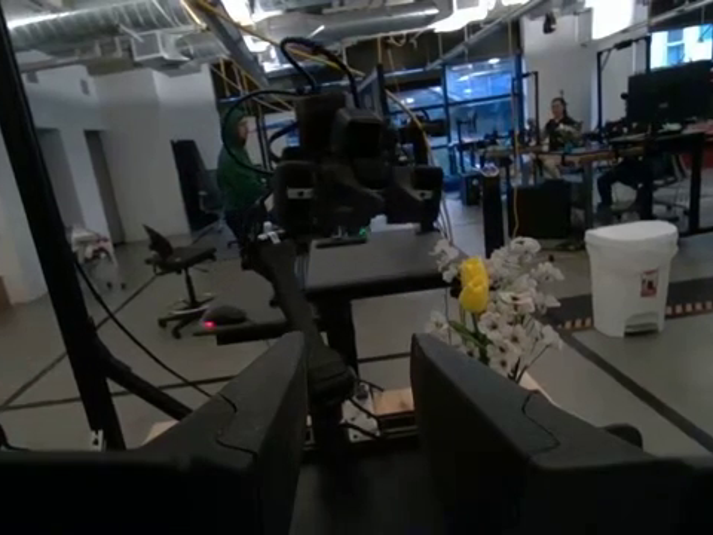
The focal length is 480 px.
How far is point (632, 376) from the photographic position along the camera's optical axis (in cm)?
248.8

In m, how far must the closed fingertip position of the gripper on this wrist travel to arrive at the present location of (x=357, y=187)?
0.35

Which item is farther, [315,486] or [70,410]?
[70,410]

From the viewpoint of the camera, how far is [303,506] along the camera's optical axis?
2.251 feet

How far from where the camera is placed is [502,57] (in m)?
5.73

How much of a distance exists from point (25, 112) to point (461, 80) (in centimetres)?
574.3

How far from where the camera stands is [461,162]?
226.73 inches

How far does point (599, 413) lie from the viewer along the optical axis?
2.23 m

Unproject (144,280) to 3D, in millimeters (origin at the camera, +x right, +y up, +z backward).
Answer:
(-2387, -142, -5238)

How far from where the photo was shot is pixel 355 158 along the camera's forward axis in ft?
1.60

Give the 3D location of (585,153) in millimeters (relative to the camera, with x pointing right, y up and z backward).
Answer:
(2176, 1084, -4777)

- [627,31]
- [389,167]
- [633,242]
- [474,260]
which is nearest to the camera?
[389,167]

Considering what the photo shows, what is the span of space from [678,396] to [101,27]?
5.23 m

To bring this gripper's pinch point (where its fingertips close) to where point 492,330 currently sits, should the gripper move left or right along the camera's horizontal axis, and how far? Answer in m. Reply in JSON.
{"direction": "right", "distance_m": 0.154}

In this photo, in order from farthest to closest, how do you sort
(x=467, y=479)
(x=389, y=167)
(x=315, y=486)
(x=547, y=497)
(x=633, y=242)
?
(x=633, y=242)
(x=315, y=486)
(x=389, y=167)
(x=467, y=479)
(x=547, y=497)

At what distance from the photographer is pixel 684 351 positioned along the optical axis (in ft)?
8.75

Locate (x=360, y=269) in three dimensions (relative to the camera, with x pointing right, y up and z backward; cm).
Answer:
(0.7, -0.6, -134.5)

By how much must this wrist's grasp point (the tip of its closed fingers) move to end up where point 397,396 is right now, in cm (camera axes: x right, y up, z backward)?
(7.5, -22.8, -82.6)

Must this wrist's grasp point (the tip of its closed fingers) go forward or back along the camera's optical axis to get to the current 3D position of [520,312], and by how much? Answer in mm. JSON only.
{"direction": "forward", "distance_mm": 458}

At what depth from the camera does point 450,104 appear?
18.813 feet

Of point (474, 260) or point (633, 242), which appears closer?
point (474, 260)

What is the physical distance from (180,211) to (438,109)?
11.341 ft

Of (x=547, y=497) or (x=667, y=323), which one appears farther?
(x=667, y=323)

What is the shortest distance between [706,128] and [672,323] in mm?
2204

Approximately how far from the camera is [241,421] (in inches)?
2.54

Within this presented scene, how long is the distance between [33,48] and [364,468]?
17.880 feet
